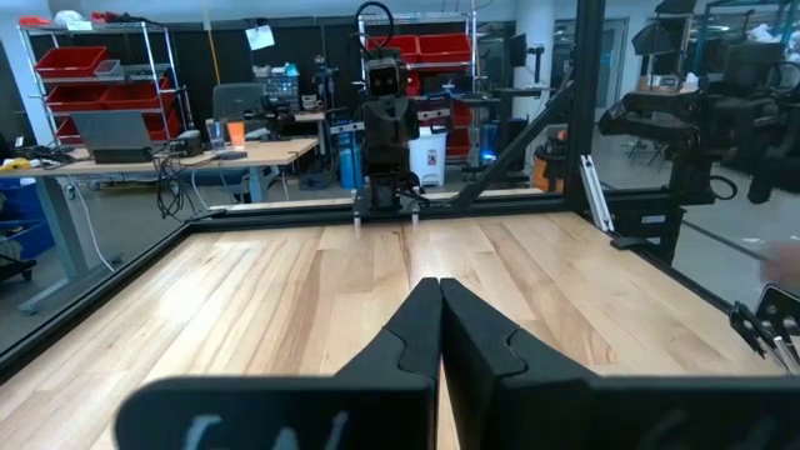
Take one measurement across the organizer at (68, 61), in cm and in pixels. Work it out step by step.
Actual size: about 62.1 cm
Edges: (36, 63), (102, 61)
Size in pixels = sqrt((102 - 36)^2 + (63 - 61)^2) = 66 px
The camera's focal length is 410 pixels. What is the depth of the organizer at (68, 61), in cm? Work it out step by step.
Depth = focal length * actual size / size in pixels = 410 * 62.1 / 66 = 385.8 cm
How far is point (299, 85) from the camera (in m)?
4.599
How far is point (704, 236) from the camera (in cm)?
268.7
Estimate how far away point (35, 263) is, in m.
2.650
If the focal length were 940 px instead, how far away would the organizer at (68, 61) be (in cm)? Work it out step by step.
Depth = focal length * actual size / size in pixels = 940 * 62.1 / 66 = 884.5 cm
